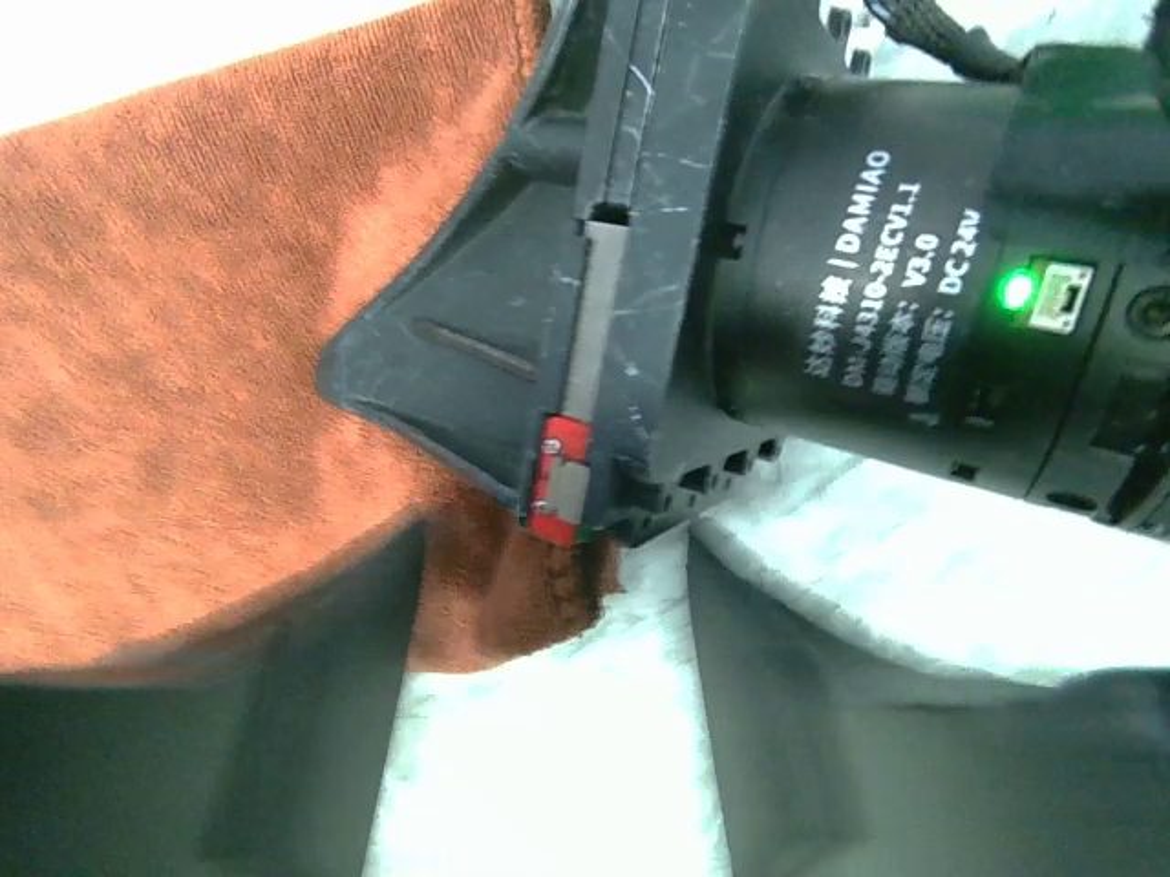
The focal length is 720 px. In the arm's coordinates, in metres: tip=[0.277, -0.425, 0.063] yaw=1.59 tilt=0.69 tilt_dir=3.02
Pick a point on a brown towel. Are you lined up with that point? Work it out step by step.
Brown towel: pixel (196, 227)
Spot straight below the gripper: (543, 476)
Error right in the image ≈ -0.084 m
Error up in the image ≈ 0.064 m
Image right, in the arm's axes = (cos(yaw), sin(yaw)) = (cos(1.59), sin(1.59)) = (-0.019, 1.000)
Image up, in the arm's axes = (-sin(yaw), cos(yaw)) = (-1.000, -0.019)
Move = error right × image right + error up × image up = -0.084 × (-0.019, 1.000) + 0.064 × (-1.000, -0.019) = (-0.062, -0.085) m
Target = tip + move = (0.277, -0.425) + (-0.062, -0.085) = (0.215, -0.510) m
Length of the move = √((-0.062)² + (-0.085)²) = 0.105 m
Lined up (within 0.02 m)? 0.105 ≥ 0.02, so no
